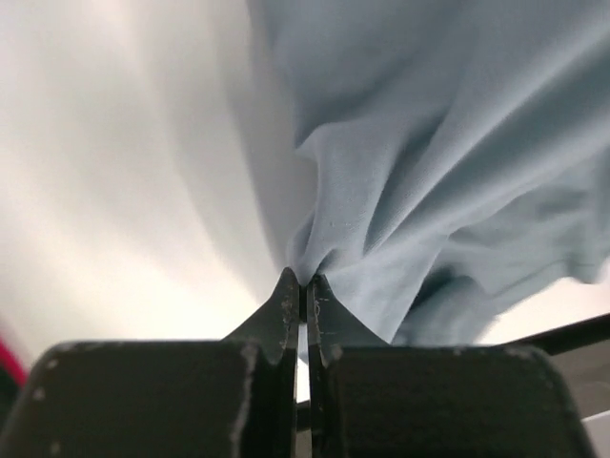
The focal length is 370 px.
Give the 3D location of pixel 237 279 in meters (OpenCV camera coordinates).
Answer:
(-0.049, 0.037, 0.268)

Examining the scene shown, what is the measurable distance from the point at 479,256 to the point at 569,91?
0.128 metres

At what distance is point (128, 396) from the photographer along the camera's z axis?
1.23 inches

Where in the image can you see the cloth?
(429, 191)

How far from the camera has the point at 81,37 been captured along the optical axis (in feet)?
0.631

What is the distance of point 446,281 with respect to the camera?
0.298 m

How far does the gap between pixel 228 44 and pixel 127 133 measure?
0.077m

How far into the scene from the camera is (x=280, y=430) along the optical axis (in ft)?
0.202

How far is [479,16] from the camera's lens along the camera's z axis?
191 millimetres

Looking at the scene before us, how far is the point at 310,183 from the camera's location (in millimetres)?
249

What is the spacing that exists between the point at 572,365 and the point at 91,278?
45.6cm

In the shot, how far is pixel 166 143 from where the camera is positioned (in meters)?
0.222

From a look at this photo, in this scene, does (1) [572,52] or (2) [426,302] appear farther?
(2) [426,302]

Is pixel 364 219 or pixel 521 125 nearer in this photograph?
pixel 364 219

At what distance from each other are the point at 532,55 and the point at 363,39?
8.7 centimetres

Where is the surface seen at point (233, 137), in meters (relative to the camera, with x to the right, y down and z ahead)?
(-0.044, -0.055, 0.228)

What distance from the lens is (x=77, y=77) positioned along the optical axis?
7.85 inches

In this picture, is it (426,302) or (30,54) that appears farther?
(426,302)
